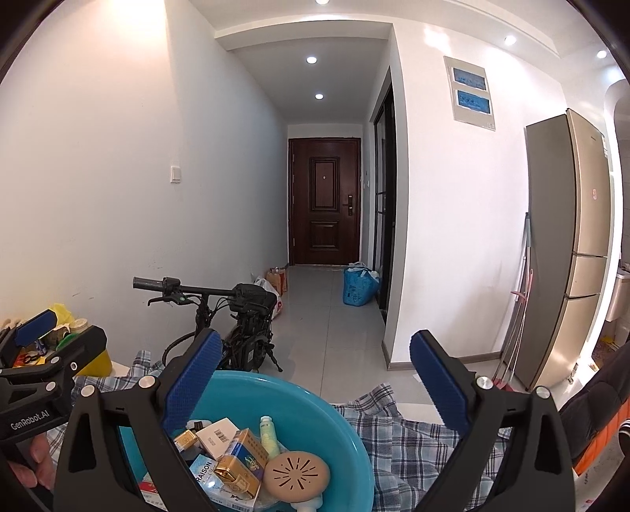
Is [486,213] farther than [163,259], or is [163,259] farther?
[486,213]

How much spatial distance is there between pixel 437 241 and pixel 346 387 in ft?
3.458

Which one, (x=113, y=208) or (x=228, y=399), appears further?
(x=113, y=208)

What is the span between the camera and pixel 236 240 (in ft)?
6.669

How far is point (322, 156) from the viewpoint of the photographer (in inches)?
147.62

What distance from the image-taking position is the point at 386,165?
7.145 feet

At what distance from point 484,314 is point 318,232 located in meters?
3.060

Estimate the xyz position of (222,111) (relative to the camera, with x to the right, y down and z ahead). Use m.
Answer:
(-0.692, -1.148, 1.480)

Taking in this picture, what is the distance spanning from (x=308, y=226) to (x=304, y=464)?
12.921 feet

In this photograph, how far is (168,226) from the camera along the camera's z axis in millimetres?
1103

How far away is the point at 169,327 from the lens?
1113mm

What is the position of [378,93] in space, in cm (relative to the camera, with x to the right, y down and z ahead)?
(64.6, -170.3, 192.7)

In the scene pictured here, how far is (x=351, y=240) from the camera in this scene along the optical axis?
4.030 metres

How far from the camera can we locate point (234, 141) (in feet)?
5.851

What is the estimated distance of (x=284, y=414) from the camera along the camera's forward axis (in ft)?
0.996

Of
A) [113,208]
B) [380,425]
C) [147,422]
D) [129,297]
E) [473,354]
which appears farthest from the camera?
[473,354]

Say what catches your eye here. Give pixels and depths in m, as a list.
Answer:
- checked cloth (414, 437): 0.277 m

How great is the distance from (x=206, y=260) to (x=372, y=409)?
4.792 ft
